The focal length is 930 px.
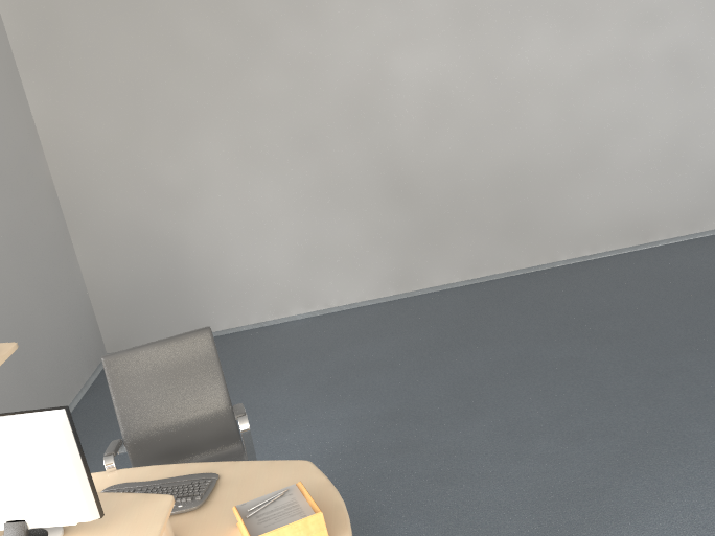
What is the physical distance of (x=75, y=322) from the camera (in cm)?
689

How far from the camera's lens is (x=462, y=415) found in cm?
506

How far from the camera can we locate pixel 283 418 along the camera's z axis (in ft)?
18.2

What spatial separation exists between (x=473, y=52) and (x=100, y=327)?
11.7 feet

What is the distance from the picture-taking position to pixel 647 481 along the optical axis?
4070 mm

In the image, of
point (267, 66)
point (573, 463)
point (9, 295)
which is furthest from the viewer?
point (267, 66)

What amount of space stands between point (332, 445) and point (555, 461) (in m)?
1.26

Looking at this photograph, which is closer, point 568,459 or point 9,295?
point 568,459

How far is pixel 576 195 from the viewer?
6991mm

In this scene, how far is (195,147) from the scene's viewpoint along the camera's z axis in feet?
22.7

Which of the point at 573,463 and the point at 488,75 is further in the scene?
the point at 488,75

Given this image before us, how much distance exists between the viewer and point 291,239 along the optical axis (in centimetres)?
712

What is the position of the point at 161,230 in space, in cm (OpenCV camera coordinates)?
(-151, -29, 711)

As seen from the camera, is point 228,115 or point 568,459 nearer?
point 568,459

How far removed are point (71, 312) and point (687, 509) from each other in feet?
15.3

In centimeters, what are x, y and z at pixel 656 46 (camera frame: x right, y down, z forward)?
(215, -159, 668)

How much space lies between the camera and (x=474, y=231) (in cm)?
708

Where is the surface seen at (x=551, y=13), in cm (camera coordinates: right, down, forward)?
(138, -182, 662)

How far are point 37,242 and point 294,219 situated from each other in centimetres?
187

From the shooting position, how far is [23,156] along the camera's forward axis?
656cm

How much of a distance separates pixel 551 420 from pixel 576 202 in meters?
2.64

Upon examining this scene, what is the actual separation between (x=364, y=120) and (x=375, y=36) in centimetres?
61

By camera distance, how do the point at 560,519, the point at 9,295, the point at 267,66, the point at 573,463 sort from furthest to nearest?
the point at 267,66
the point at 9,295
the point at 573,463
the point at 560,519
